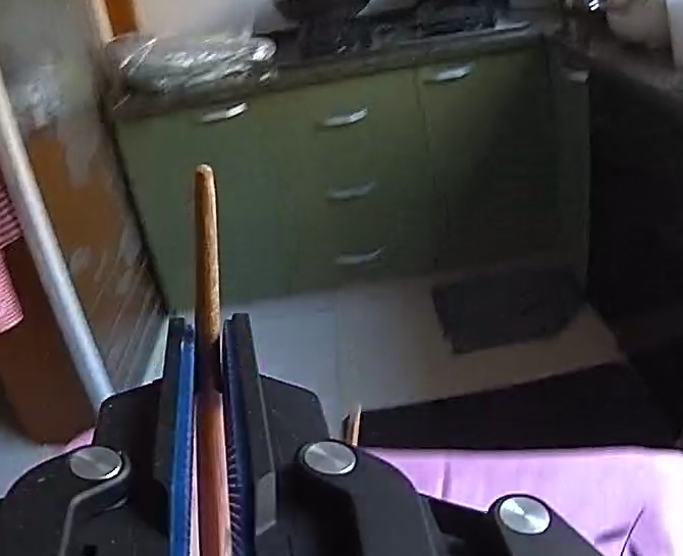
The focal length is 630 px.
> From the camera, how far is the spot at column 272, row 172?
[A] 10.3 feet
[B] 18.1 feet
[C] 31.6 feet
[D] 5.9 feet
D
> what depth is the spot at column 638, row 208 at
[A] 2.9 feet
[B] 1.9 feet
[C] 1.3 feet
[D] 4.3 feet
D
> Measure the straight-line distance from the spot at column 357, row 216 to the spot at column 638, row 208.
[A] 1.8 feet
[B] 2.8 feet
B
